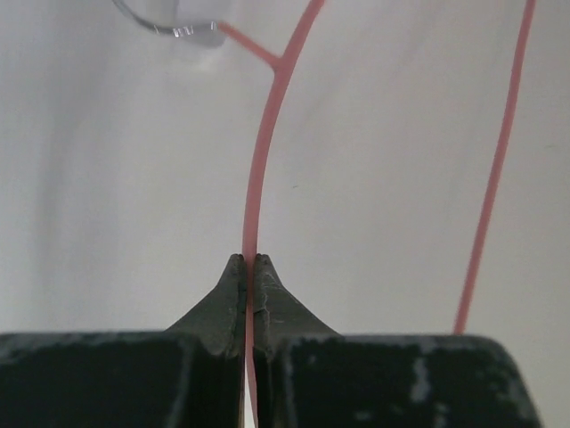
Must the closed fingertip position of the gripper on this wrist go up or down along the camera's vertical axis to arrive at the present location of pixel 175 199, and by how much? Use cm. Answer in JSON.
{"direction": "up", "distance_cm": 2.8}

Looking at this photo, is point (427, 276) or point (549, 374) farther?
point (549, 374)

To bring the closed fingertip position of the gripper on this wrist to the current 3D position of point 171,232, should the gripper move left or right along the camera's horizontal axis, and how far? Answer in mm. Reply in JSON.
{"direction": "left", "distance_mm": 62}

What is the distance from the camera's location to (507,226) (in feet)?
1.009

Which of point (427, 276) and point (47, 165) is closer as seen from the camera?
point (47, 165)

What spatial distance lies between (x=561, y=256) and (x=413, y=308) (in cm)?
13.2

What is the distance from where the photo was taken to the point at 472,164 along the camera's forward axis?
29.0cm

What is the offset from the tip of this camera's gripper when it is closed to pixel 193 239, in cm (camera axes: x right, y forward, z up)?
(-4.8, 10.4, 0.1)

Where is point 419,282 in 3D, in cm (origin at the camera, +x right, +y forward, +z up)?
(10.2, 30.0, -5.2)

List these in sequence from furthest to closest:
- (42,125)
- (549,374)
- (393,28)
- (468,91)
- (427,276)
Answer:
(549,374), (427,276), (468,91), (393,28), (42,125)

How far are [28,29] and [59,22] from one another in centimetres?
1.8

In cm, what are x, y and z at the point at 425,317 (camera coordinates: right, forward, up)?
(10.9, 30.7, -8.1)

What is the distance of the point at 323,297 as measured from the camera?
0.931 feet

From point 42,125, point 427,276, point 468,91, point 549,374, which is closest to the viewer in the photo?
point 42,125

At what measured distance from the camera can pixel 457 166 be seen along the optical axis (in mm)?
287

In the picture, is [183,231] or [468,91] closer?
[183,231]

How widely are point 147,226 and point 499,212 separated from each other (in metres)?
0.260

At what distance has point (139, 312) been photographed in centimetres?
25.4

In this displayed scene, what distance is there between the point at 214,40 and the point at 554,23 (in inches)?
9.38

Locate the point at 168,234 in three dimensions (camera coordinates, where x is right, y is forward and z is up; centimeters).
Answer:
(-7.7, 24.8, -1.4)

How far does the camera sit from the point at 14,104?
21.2cm

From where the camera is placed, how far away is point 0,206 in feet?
0.725

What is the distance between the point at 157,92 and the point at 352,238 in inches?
6.47

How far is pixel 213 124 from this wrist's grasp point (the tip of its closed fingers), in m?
0.124

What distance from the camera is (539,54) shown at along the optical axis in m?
0.284

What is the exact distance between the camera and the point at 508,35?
0.276m

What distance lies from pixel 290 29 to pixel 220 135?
0.079 metres
